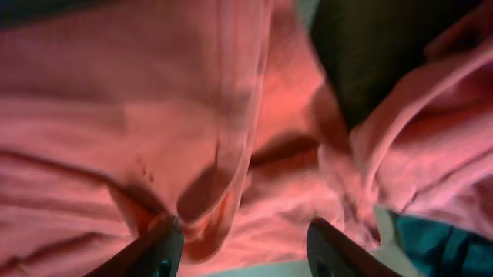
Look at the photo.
Query: To point the jaws dead-on at the crumpled fabric @ <154, 115>, how much should they move horizontally and vertically in the gripper's frame in centimeters? A rough figure will do. Reply in plain English.
Result: I'd say 4 cm left and 3 cm up.
Query: Depth estimate for the crumpled fabric @ <154, 115>, please. In centimeters, please. A rough figure will do. Reply in plain English.
Result: Estimated at 12 cm.
